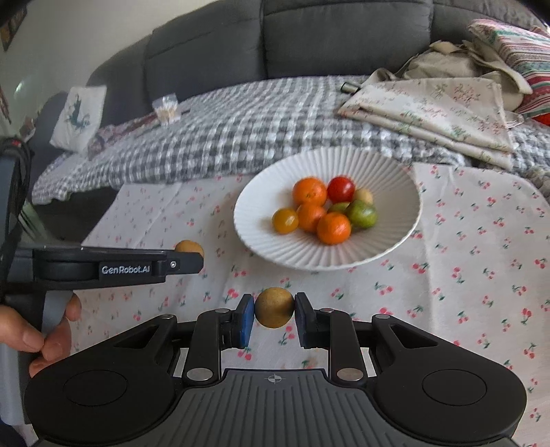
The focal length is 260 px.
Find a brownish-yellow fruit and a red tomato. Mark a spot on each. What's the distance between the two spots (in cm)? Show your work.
Brownish-yellow fruit: at (274, 306), depth ≈ 12.7 cm
Red tomato: at (340, 189), depth ≈ 29.3 cm
Gap across the image ≈ 11.9 cm
Depth gap = 29.3 - 12.7 = 16.6 cm
Distance = sqrt(gap across the image^2 + depth gap^2) = sqrt(11.9^2 + 16.6^2) = 20.4 cm
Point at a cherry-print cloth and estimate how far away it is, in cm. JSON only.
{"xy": [468, 278], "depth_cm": 20.2}
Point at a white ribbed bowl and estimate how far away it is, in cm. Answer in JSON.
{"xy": [392, 186], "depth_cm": 28.1}
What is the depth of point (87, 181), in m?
0.611
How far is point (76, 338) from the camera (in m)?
0.260
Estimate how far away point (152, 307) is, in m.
0.276
